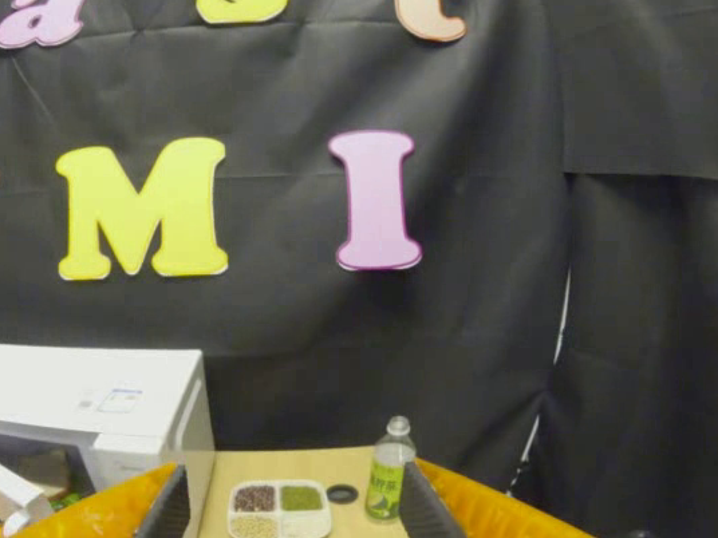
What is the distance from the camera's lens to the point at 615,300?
74.5 centimetres

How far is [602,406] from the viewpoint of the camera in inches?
29.52

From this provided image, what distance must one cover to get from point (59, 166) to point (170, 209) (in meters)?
0.27

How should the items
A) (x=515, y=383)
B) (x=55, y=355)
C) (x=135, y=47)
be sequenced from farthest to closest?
(x=515, y=383) → (x=135, y=47) → (x=55, y=355)

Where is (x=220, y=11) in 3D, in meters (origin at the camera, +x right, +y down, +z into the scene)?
(-0.254, -0.628, 0.719)

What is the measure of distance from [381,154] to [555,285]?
1.616ft

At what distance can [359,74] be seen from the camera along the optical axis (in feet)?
2.60

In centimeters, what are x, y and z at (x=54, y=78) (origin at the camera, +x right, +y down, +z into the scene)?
(-60.5, -48.4, 65.0)

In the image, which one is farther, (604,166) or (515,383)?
(515,383)

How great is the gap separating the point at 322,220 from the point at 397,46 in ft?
1.51

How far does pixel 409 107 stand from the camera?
81.1 centimetres

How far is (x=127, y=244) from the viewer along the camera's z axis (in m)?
0.76

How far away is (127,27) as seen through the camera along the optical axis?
68.0 cm

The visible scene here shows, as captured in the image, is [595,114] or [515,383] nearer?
[595,114]

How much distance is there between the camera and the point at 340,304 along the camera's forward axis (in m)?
0.84

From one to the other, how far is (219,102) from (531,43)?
0.72 m

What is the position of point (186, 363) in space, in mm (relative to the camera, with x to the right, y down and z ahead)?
(-273, 171, 632)

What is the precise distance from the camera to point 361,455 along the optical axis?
0.77 m

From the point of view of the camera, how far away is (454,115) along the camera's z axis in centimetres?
81.0

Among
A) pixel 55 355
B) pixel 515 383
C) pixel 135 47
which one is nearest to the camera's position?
pixel 55 355

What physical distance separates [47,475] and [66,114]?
789mm

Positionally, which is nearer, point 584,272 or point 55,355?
point 55,355

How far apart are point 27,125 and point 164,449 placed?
0.79 m
